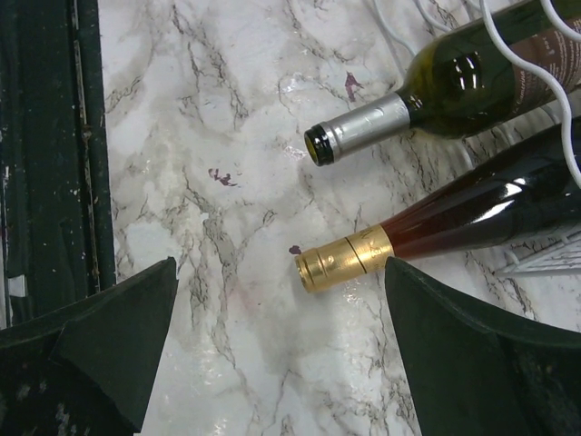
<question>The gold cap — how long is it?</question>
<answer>0.062 m.</answer>
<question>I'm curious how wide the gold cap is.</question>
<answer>0.027 m.</answer>
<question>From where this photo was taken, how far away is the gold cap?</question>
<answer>0.231 m.</answer>
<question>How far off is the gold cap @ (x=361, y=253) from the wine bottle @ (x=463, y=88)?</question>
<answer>0.128 m.</answer>
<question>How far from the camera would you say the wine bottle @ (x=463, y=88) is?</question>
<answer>0.232 m.</answer>
